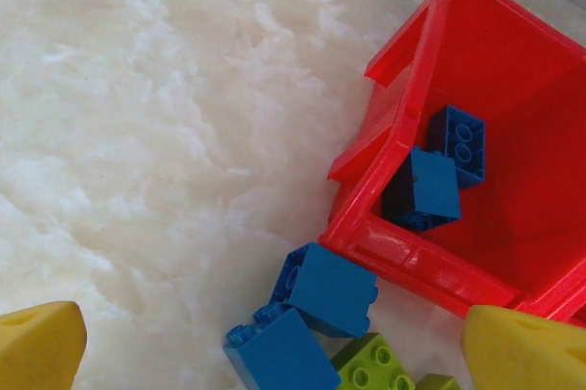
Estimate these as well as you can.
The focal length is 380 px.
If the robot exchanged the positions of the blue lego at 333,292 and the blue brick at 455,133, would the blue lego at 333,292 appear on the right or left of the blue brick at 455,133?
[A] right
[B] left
[A]

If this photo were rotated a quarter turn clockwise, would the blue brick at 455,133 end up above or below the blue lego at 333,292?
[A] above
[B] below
[B]

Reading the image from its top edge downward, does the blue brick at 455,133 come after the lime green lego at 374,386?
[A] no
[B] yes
[A]

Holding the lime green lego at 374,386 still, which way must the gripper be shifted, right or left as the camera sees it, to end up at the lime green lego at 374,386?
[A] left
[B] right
[B]

